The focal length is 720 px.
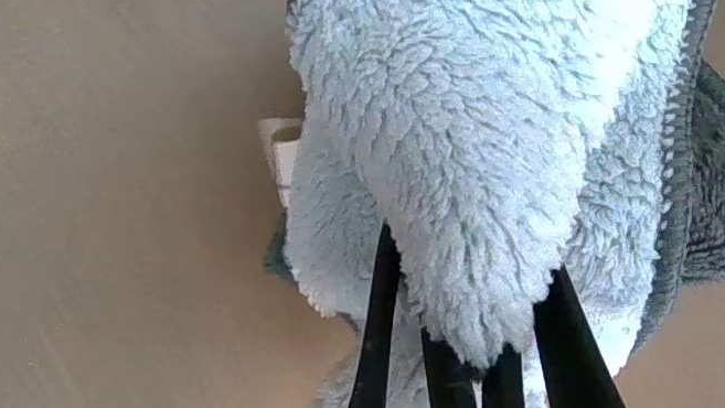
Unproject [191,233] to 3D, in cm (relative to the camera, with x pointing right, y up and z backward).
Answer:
(-5.8, -1.0, -24.9)

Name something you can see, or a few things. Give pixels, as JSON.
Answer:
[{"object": "fluffy pale grey cloth", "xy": [489, 125]}]

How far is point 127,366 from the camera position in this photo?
9.46 inches

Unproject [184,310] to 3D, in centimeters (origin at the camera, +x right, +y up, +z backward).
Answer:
(-6.0, -3.7, -24.6)

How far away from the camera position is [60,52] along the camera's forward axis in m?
0.25

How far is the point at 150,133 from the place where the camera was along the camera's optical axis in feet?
0.81

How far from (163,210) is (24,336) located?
2.36 inches

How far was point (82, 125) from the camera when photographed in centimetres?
24.8

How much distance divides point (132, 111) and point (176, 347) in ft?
0.27

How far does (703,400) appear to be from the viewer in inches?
11.35

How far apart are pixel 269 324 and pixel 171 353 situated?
0.03 meters

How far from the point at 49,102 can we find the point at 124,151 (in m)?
0.03

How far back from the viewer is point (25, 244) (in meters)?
0.24

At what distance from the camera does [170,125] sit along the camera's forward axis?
0.25 m

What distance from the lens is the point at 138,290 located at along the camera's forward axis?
0.799 ft
